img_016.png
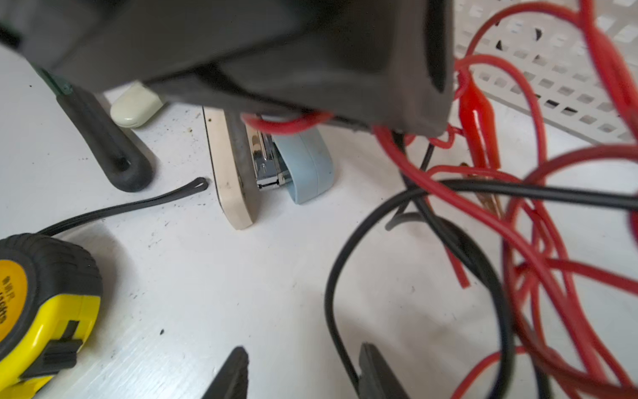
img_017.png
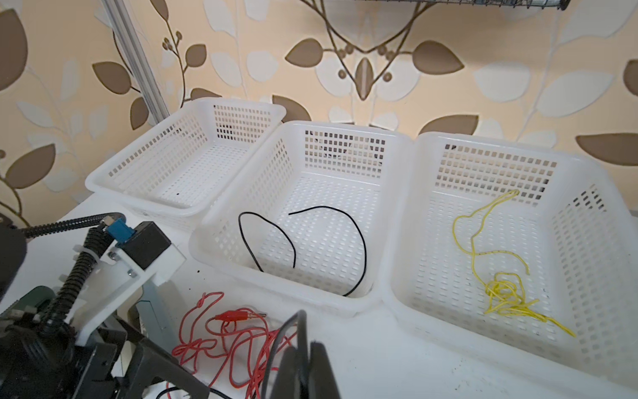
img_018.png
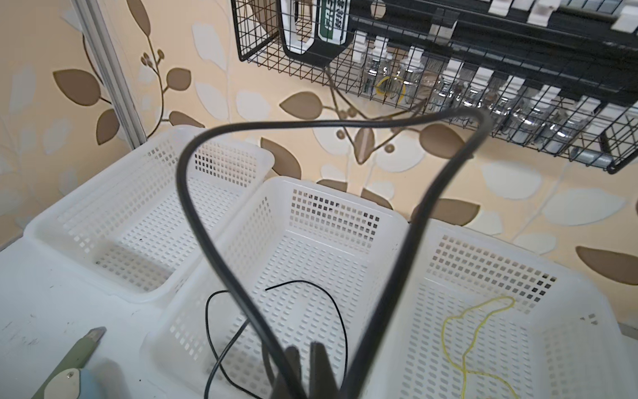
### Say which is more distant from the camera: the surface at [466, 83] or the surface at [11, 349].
the surface at [11, 349]

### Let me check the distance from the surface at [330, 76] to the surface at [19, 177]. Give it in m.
0.656 meters

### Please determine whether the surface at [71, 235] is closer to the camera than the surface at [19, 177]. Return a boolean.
true

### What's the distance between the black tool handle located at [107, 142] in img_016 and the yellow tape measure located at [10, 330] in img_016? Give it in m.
0.114 meters

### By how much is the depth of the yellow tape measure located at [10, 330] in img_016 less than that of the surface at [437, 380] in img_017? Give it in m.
0.224 meters

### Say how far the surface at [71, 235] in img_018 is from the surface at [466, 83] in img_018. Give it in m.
0.593 meters

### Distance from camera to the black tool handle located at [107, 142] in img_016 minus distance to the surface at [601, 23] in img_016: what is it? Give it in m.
0.053 meters

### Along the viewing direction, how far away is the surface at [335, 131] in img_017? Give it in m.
0.564 meters

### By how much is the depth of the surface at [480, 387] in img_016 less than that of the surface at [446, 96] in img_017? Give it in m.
0.388 meters

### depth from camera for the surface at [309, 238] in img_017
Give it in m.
0.495 meters

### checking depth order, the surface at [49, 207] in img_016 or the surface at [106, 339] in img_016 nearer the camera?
the surface at [106, 339] in img_016

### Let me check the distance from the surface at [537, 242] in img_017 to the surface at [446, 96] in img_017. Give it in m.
0.272 meters

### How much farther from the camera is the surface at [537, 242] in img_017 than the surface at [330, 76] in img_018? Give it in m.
0.157 meters

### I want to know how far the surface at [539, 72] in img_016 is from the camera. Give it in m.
0.171 meters

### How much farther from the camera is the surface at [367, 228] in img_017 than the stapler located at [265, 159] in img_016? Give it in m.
0.340 meters

